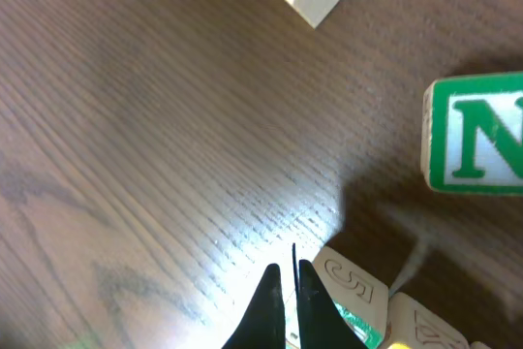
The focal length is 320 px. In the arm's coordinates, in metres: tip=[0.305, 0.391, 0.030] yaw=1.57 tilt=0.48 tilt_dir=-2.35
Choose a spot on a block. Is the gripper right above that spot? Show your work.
Block: at (417, 330)
Spot straight below the gripper: (312, 250)
Error right in the picture ≈ 0.040 m
Error up in the picture ≈ -0.016 m
Picture right, in the arm's axes = (cos(yaw), sin(yaw)) = (cos(1.57), sin(1.57)) = (0.001, 1.000)
Picture up, in the arm's axes = (-sin(yaw), cos(yaw)) = (-1.000, 0.001)
Move = error right × picture right + error up × picture up = 0.040 × (0.001, 1.000) + (-0.016) × (-1.000, 0.001) = (0.016, 0.040) m
New position = tip + move = (0.305, 0.391) + (0.016, 0.040) = (0.321, 0.431) m
Distance to move = √(0.016² + 0.040²) = 0.043 m
Lined up (within 0.02 m)? 0.043 ≥ 0.02, so no
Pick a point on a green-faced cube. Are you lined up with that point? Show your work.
Green-faced cube: at (498, 115)
Spot straight below the gripper: (312, 250)
Error right in the picture ≈ 0.053 m
Error up in the picture ≈ 0.050 m
Picture right, in the arm's axes = (cos(yaw), sin(yaw)) = (cos(1.57), sin(1.57)) = (0.001, 1.000)
Picture up, in the arm's axes = (-sin(yaw), cos(yaw)) = (-1.000, 0.001)
Move = error right × picture right + error up × picture up = 0.053 × (0.001, 1.000) + 0.050 × (-1.000, 0.001) = (-0.050, 0.053) m
New position = tip + move = (0.305, 0.391) + (-0.050, 0.053) = (0.255, 0.444) m
Distance to move = √((-0.050)² + 0.053²) = 0.073 m
Lined up (within 0.02 m)? 0.073 ≥ 0.02, so no
